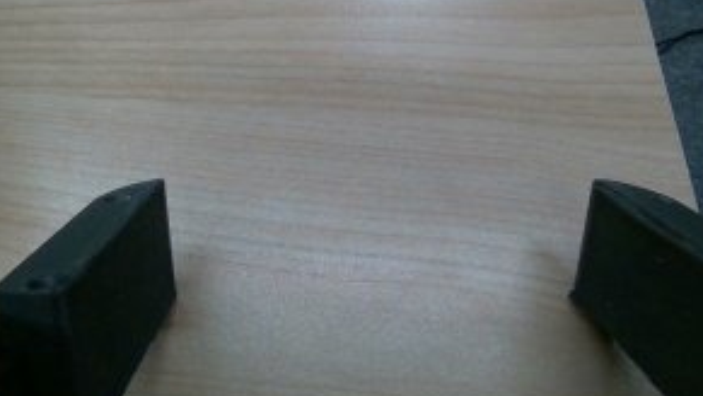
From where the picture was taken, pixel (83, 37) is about 13.2cm away.
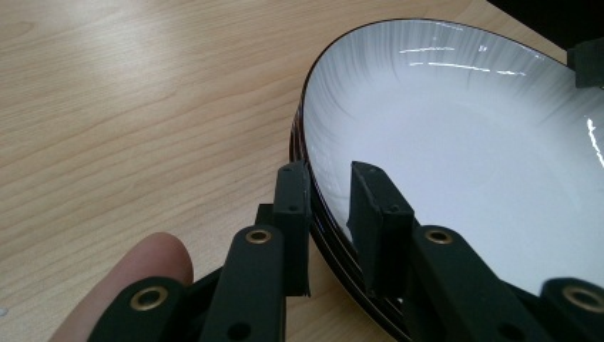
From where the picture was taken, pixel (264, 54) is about 21.3cm away.
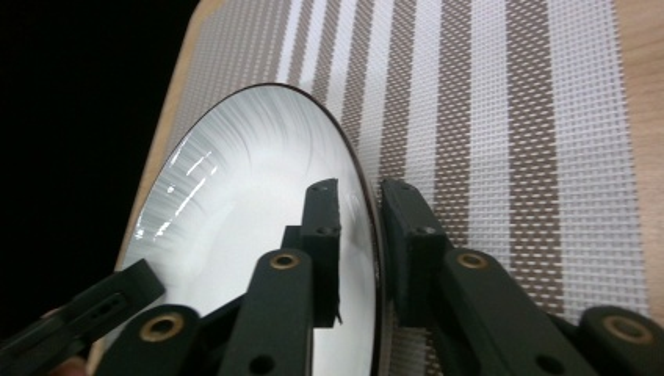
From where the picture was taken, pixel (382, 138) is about 13.0cm away.
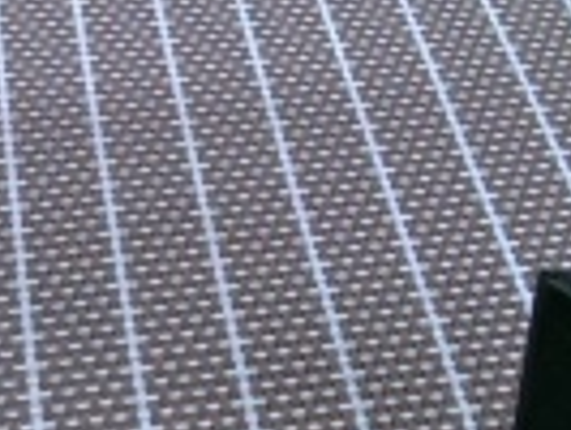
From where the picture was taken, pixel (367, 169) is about 13.8cm away.
